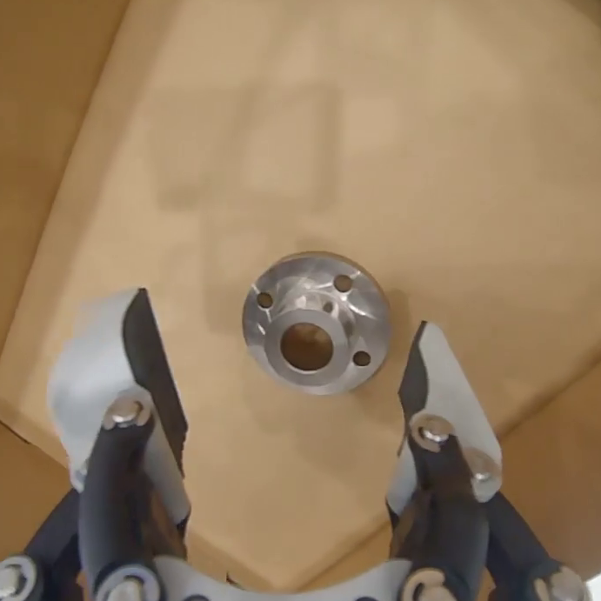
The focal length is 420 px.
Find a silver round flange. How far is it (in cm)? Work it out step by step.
Pixel: (317, 336)
Edges: (243, 323), (390, 323)
Size in pixels = 390 - 243 = 147 px
Physical size: about 5.1 cm
Distance = focal length * physical size / size in pixels = 420 * 5.1 / 147 = 14.6 cm
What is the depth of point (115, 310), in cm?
11.0
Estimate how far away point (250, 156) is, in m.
0.140
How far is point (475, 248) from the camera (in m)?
0.134
